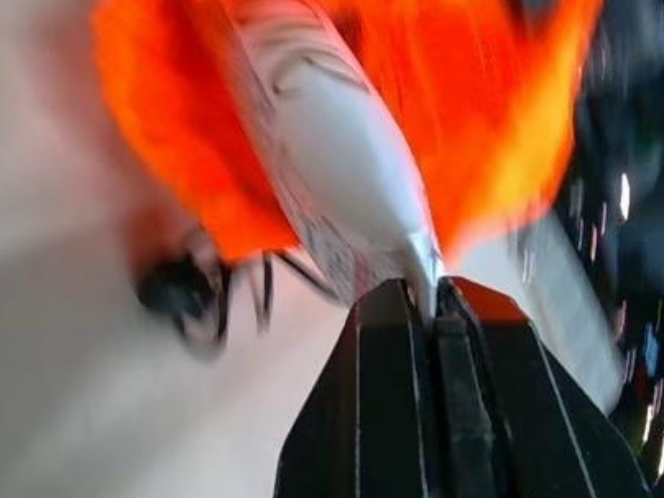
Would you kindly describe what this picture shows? A black gripper is holding a white tube-like object with printed markings above a pale surface, with bright orange fabric-like material behind it and a dark, blurry background at the right.
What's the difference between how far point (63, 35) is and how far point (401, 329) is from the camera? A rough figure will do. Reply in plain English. By about 7 centimeters.
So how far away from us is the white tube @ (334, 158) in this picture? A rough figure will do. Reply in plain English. About 10 centimeters from the camera.
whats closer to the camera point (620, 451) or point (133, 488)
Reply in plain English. Should be point (620, 451).
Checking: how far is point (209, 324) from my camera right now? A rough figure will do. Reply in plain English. The depth is 16 centimeters.
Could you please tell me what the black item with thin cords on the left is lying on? A pale, whitish surface
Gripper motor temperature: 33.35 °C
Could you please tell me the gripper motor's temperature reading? The gripper motor temperature is 33.35 °C.
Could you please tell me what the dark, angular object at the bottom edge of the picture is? It is the black gripper, with its jaws close together.
